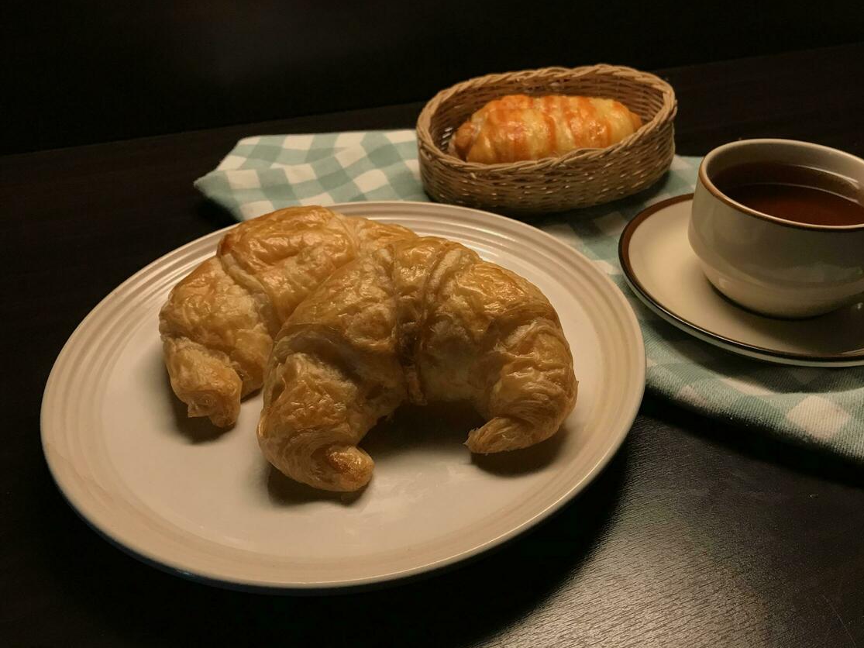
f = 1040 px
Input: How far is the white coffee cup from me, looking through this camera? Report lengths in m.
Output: Close to 0.479 m.
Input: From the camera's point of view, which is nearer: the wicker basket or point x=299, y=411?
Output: Looks like point x=299, y=411.
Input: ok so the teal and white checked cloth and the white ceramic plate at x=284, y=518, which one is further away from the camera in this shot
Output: The teal and white checked cloth, it's more distant.
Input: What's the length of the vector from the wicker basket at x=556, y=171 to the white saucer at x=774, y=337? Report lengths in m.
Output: About 0.165 m, straight-line.
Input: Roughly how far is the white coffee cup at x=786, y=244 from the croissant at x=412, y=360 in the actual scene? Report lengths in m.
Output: I'd say 0.180 m.
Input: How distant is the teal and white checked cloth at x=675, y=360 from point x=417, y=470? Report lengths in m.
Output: Roughly 0.140 m in a straight line.
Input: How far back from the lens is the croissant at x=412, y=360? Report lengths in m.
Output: It's 0.448 m away.
